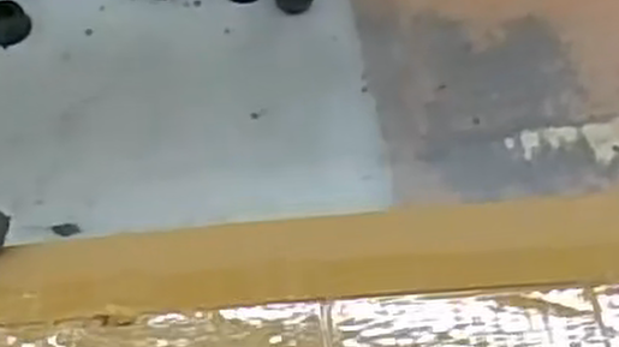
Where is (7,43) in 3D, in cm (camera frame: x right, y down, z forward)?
(-16.0, -6.9, 49.6)

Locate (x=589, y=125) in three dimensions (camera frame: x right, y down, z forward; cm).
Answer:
(14.0, -2.4, 49.7)

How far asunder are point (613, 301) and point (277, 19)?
242mm

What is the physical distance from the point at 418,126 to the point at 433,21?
7.0 cm

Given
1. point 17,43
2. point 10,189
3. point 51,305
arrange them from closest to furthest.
point 51,305
point 10,189
point 17,43

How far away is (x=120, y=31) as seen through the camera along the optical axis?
50.9cm

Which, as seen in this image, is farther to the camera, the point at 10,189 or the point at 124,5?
the point at 124,5

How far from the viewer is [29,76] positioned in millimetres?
489

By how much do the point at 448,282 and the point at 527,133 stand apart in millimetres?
159

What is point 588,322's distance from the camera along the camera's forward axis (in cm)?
35.2

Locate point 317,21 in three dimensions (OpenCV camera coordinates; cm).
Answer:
(0.4, -8.2, 51.7)

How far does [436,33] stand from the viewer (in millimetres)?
519

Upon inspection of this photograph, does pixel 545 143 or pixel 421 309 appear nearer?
pixel 421 309

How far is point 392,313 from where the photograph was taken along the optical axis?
34.4cm

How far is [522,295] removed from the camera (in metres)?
0.353

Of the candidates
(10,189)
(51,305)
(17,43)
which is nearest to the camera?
(51,305)

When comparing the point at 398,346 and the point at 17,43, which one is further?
the point at 17,43

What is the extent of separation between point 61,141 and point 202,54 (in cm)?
8.8

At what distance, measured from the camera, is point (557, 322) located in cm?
35.1

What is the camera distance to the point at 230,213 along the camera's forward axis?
1.492 feet

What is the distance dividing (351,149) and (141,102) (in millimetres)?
110

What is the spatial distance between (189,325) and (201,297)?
0.012m

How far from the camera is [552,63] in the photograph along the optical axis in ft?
1.692
